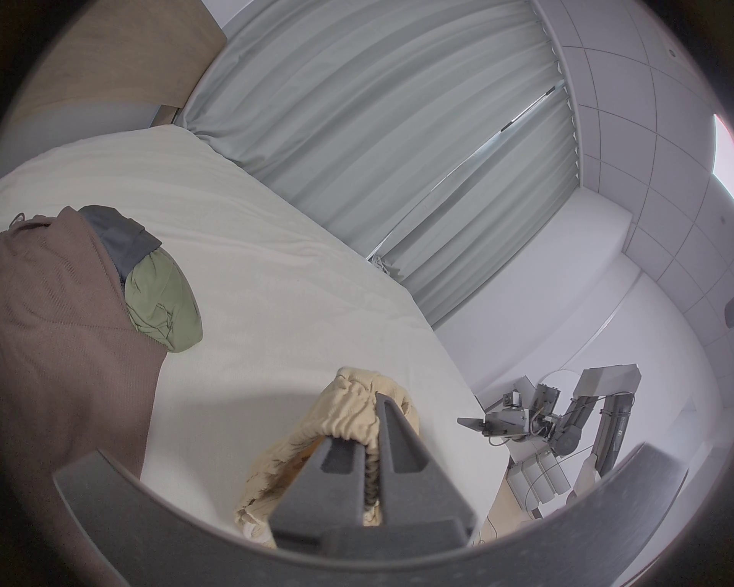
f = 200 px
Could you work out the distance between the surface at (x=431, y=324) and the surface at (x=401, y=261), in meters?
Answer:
Roughly 1.030 m.
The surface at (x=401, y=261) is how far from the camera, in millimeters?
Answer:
1506 mm or so.
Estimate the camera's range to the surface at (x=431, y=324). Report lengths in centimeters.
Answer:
Maybe 219.6 cm.
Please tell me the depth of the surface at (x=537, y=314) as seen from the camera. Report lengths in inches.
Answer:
It's about 66.1 in away.
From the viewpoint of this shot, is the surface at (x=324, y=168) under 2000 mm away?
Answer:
Yes
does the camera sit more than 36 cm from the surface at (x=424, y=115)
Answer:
Yes
